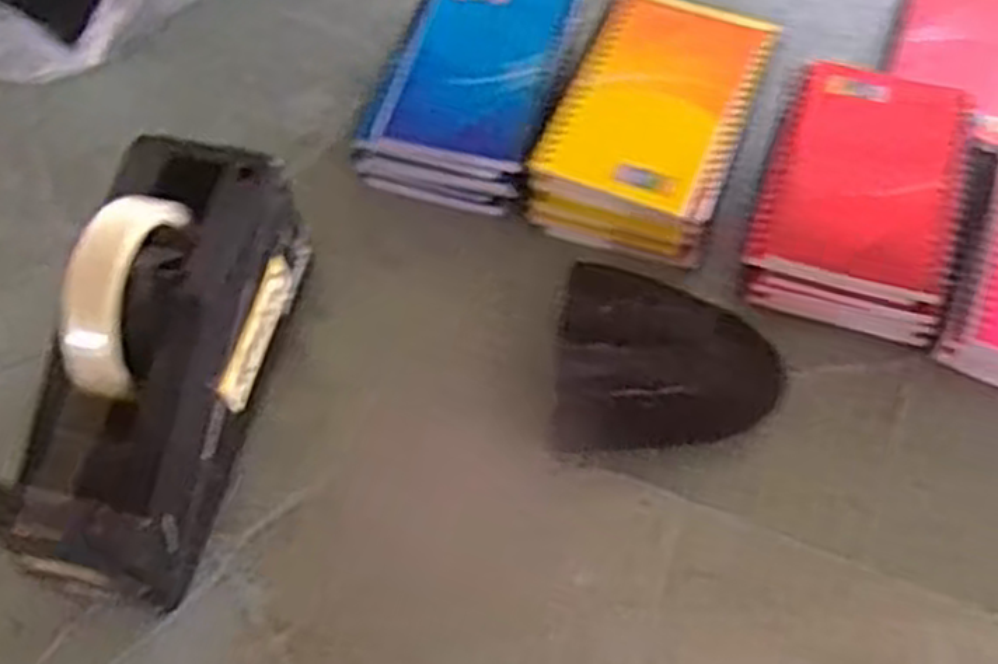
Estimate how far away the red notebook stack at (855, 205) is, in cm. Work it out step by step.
Edges: (890, 74), (831, 326)
Real size ≈ 13.2 cm
Size in pixels = sqrt((890 - 831)^2 + (326 - 74)^2) = 259 px
Focal length ≈ 1050 px
Distance = focal length * real size / size in pixels = 1050 * 13.2 / 259 = 53.5 cm
